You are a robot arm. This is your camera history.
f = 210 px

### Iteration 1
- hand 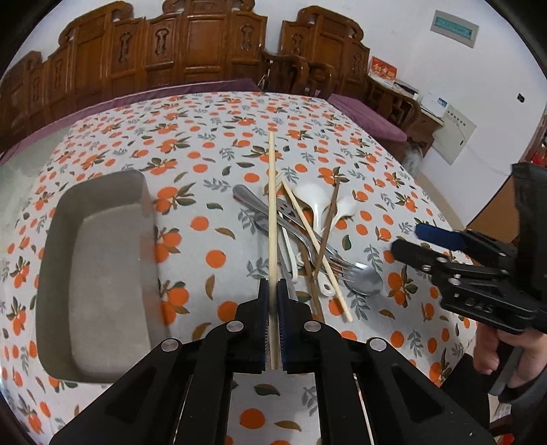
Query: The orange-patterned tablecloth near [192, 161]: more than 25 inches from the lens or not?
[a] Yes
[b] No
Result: [b]

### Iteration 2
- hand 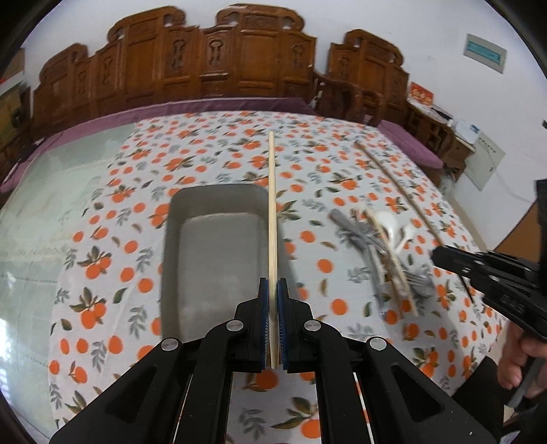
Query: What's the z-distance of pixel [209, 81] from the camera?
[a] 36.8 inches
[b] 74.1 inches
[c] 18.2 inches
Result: [a]
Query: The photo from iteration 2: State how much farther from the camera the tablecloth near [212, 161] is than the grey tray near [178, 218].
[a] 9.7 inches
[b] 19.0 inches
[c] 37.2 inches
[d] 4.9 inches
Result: [d]

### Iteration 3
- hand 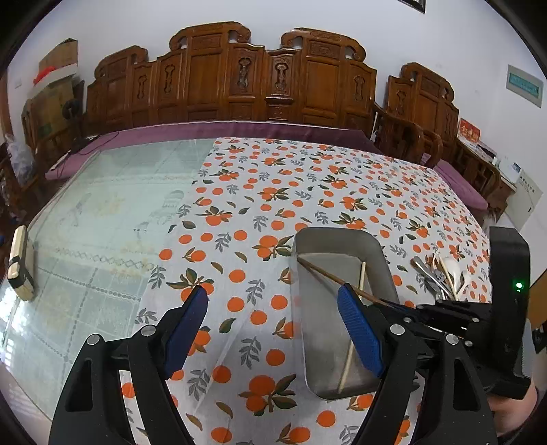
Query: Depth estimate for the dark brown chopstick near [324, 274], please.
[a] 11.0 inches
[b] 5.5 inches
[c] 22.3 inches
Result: [a]
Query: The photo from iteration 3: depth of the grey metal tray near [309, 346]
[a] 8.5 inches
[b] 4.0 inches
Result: [a]

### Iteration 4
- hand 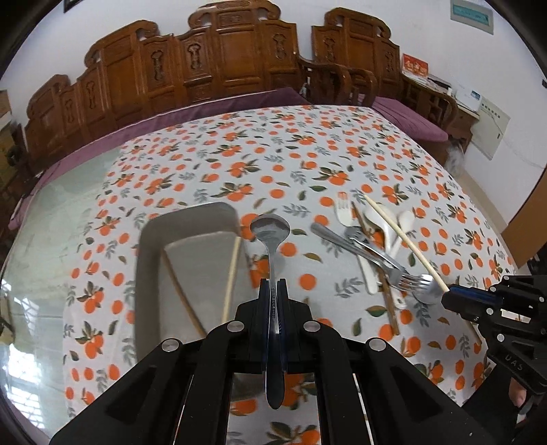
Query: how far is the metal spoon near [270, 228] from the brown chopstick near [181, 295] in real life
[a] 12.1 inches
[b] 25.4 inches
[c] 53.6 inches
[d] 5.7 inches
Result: [d]
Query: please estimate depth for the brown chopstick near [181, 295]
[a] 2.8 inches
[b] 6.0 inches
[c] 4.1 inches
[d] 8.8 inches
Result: [d]
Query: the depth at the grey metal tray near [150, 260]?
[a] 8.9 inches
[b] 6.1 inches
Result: [a]
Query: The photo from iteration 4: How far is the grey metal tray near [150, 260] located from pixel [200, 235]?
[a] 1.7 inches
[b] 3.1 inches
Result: [b]
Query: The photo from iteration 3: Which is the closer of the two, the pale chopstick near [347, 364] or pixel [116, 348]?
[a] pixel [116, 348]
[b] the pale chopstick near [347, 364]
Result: [a]
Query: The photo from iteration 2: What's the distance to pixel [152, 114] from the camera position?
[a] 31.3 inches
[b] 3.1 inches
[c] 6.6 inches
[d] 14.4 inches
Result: [a]
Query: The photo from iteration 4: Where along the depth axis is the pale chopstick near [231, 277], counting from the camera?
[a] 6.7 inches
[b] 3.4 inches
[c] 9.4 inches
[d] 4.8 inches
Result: [c]
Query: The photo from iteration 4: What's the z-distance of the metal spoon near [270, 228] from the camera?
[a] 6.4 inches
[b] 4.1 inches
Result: [a]
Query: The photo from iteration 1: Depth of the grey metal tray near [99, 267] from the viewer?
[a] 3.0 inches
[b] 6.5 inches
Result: [b]
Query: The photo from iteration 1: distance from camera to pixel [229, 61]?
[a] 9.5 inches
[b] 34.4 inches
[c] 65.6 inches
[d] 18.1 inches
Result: [b]
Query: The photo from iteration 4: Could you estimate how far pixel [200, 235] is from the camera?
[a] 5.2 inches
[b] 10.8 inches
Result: [b]
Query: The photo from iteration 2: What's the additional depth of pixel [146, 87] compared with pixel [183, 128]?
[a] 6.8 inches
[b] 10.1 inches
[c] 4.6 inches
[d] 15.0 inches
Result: [d]
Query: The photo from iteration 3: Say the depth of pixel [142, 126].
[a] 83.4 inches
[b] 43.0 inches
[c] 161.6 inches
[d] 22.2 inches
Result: [b]
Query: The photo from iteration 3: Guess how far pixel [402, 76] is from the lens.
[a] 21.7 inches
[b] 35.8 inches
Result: [b]
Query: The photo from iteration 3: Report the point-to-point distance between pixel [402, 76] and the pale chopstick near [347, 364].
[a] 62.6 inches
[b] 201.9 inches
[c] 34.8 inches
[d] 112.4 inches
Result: [a]
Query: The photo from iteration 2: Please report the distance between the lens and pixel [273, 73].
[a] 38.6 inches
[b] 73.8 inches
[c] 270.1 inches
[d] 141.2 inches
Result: [a]
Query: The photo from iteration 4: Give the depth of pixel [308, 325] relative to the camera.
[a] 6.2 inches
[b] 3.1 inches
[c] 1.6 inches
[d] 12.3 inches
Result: [b]
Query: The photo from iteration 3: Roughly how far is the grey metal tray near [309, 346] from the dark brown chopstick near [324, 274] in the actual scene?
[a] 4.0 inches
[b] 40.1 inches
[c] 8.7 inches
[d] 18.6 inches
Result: [a]
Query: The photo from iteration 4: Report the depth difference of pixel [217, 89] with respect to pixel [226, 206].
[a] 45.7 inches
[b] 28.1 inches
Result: [b]
